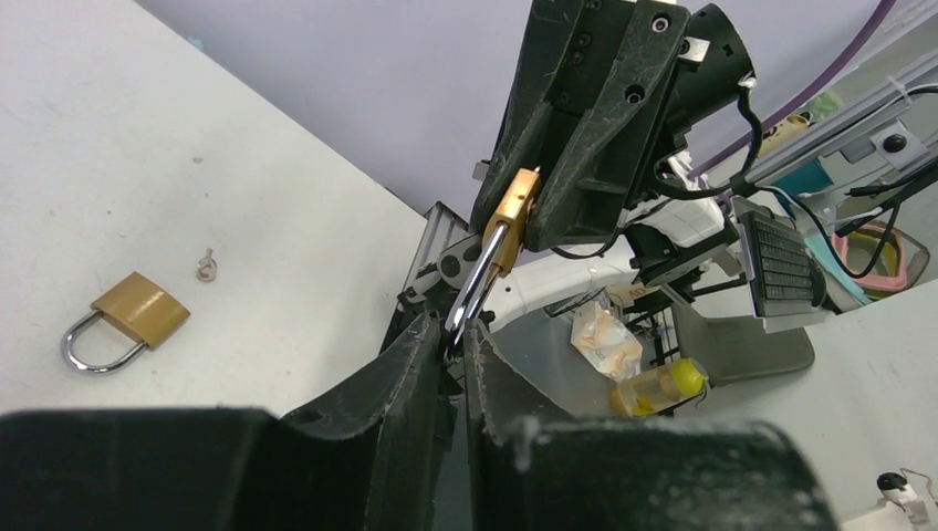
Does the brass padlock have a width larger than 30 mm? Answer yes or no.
Yes.
